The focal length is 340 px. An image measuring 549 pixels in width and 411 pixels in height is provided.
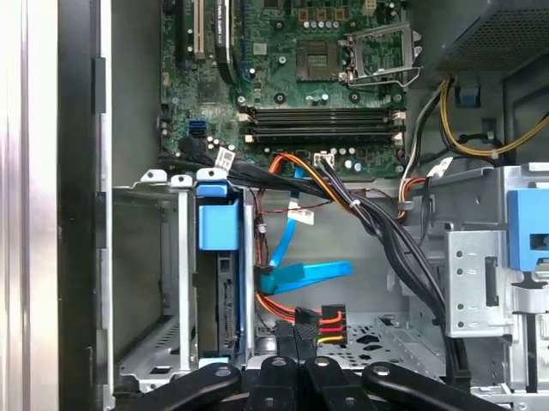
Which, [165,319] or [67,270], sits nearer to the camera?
[67,270]

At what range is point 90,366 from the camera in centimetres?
18.0

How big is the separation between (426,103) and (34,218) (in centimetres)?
42.9

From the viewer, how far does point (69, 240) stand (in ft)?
0.595

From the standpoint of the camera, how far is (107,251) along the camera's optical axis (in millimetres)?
188

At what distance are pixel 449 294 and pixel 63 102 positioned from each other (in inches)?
9.40

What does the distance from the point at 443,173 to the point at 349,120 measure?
0.353 feet

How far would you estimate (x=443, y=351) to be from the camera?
271 mm

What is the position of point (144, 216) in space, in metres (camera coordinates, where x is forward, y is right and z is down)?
(0.305, -0.114, 0.006)

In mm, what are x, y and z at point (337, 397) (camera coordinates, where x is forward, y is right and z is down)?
(89, 17, 50)

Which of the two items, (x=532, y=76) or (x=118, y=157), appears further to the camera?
(x=532, y=76)

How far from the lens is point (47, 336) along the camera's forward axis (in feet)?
1.170

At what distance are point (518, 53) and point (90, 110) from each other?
0.325m

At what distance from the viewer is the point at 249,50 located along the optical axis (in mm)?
342

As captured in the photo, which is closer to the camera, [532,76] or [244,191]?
[244,191]

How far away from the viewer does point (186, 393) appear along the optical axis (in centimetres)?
9.5

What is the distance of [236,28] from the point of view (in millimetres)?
284
